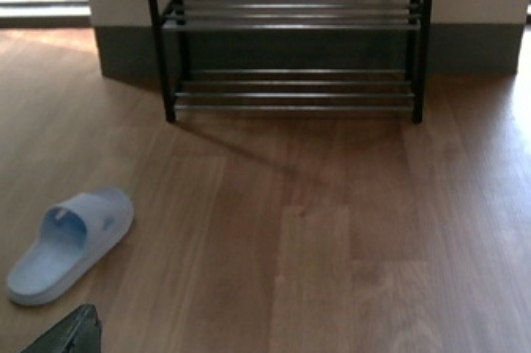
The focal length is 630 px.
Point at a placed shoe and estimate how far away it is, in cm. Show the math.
Location: (81, 227)
Opposite edges: (9, 296), (119, 191)
Span in pixels = √((119 - 9)² + (296 - 191)²) = 152 px
Actual span ≈ 21.0 cm
Distance from the camera = focal length × actual span / span in pixels = 630 × 21.0 / 152 = 87.0 cm
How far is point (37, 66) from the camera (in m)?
1.465
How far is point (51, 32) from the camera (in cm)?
165.6
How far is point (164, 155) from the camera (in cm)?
112.4
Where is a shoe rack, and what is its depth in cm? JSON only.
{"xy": [287, 85], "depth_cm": 134.0}
